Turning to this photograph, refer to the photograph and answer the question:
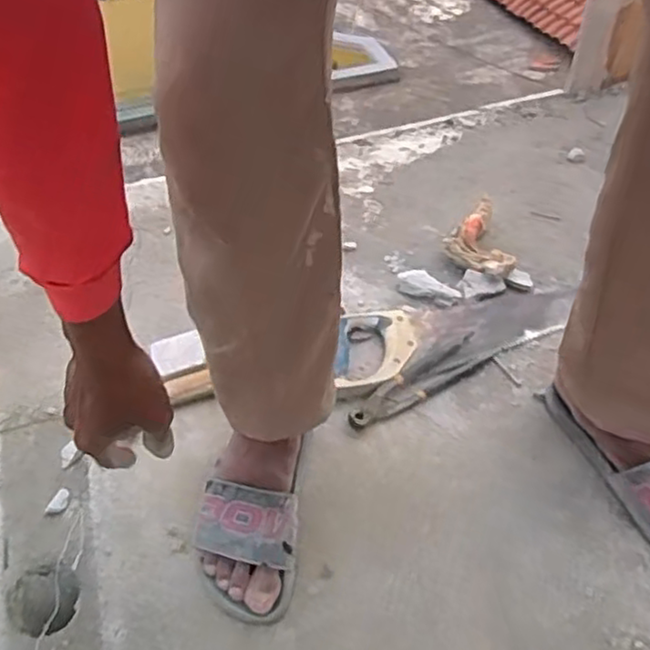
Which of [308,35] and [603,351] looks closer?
[308,35]

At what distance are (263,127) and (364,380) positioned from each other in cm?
47.0

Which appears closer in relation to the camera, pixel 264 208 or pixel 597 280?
pixel 264 208

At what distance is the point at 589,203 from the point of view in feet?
3.983

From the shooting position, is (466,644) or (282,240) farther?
(466,644)

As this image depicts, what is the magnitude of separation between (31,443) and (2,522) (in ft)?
0.365

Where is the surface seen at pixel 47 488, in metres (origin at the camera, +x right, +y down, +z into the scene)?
(-0.351, 0.203, 0.838)

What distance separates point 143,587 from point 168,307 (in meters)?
0.427

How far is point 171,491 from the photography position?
0.824 metres

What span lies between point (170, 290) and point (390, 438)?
409 millimetres

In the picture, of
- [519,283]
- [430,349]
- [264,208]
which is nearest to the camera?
[264,208]

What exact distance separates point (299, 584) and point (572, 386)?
0.371 metres

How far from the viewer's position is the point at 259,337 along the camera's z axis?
2.193 feet

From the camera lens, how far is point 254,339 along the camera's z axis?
66.7 centimetres

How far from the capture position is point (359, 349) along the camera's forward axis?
3.160ft

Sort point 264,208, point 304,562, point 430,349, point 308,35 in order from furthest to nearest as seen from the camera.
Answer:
point 430,349
point 304,562
point 264,208
point 308,35

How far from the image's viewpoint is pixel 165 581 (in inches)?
29.91

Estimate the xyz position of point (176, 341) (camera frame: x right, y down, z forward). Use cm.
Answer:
(-21.6, 2.1, 96.0)

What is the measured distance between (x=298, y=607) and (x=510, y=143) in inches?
36.92

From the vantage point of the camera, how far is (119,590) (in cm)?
75.0

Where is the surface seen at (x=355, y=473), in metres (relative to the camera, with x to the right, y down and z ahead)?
(0.033, 0.179, 0.857)

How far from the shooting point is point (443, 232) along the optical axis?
1133 millimetres

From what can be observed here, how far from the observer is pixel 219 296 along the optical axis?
0.605 meters
